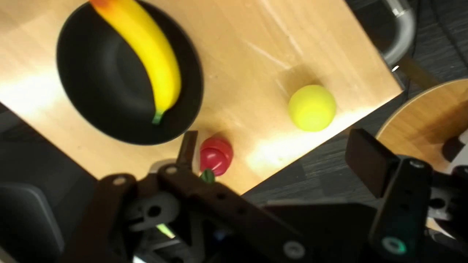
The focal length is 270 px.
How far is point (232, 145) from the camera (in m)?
0.411
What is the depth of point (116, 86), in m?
0.369
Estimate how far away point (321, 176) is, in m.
1.482
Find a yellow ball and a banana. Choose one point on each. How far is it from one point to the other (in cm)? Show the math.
Yellow ball: at (312, 104), depth ≈ 32.1 cm
Banana: at (122, 13), depth ≈ 25.0 cm
Difference across the image ≈ 21.3 cm
Depth difference = 32.1 − 25.0 = 7.1 cm
Distance = √(difference across the image² + depth difference²) = √(21.3² + 7.1²) = 22.5 cm
